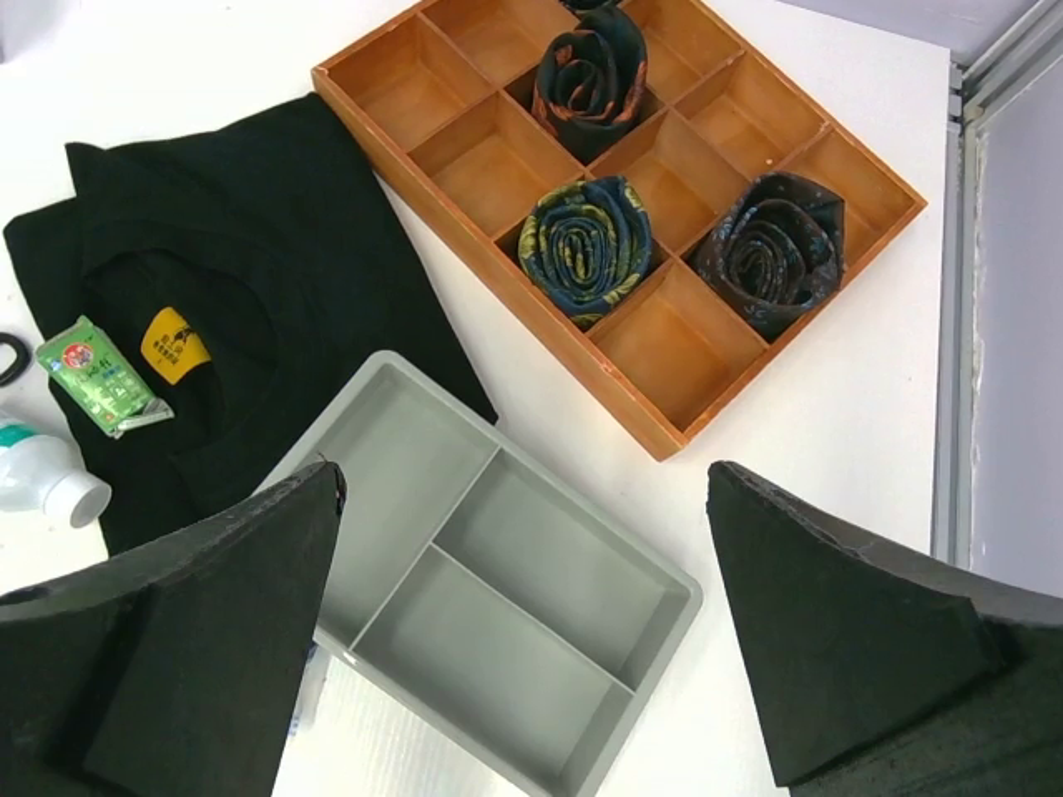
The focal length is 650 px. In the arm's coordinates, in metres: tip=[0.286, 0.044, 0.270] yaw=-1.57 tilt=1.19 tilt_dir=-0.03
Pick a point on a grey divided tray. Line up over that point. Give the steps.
Grey divided tray: at (548, 557)
Spot straight below the gripper: (485, 552)
Gap right in the picture ≈ 0.038 m
Gap up in the picture ≈ -0.002 m
Picture right, in the arm's axes = (cos(yaw), sin(yaw)) = (cos(-1.57), sin(-1.57)) = (0.001, -1.000)
Picture up, in the arm's axes = (-sin(yaw), cos(yaw)) = (1.000, 0.001)
Move = gap right × picture right + gap up × picture up = 0.038 × (0.001, -1.000) + (-0.002) × (1.000, 0.001) = (-0.002, -0.038) m
Target = tip + move = (0.286, 0.044) + (-0.002, -0.038) = (0.284, 0.006) m
Length of the move = √((-0.002)² + (-0.038)²) = 0.038 m
Lined up already (within 0.02 m)? 0.038 ≥ 0.02, so no
